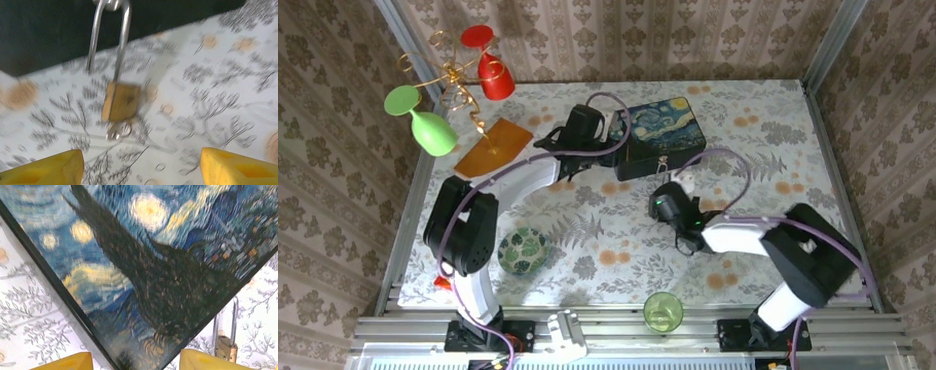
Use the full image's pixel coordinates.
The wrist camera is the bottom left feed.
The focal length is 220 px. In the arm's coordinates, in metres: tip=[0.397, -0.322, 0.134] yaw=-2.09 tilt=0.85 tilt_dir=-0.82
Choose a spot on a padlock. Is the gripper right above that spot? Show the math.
Padlock: at (224, 346)
Spot straight below the gripper: (118, 361)
Gap right in the picture ≈ 0.124 m
Gap up in the picture ≈ 0.012 m
Picture right, in the arm's axes = (cos(yaw), sin(yaw)) = (cos(-2.09), sin(-2.09)) = (-0.496, -0.868)
Picture up, in the arm's axes = (-sin(yaw), cos(yaw)) = (0.868, -0.496)
Move = gap right · picture right + gap up · picture up = 0.124 · (-0.496, -0.868) + 0.012 · (0.868, -0.496) = (-0.051, -0.114) m
Goal = tip + move = (0.397, -0.322) + (-0.051, -0.114) = (0.346, -0.436) m
Length of the move = √((-0.051)² + (-0.114)²) = 0.125 m
Lined up (within 0.02 m)? 0.125 ≥ 0.02, so no
